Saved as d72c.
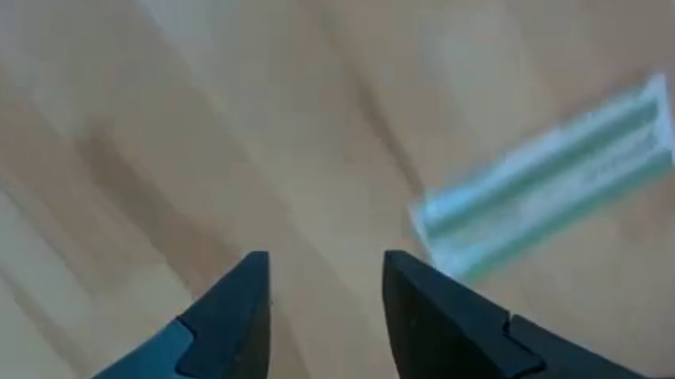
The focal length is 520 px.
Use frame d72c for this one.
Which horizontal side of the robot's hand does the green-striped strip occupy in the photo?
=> right
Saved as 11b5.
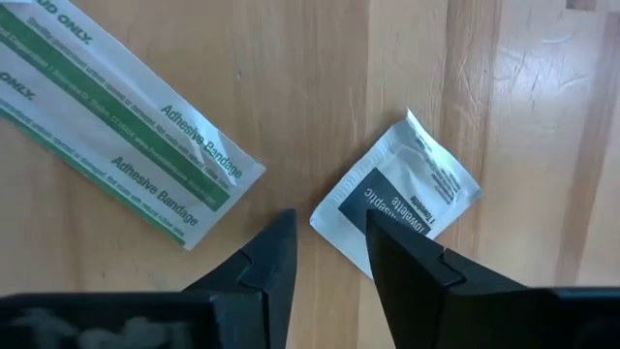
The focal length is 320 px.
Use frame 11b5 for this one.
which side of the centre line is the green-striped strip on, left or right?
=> left
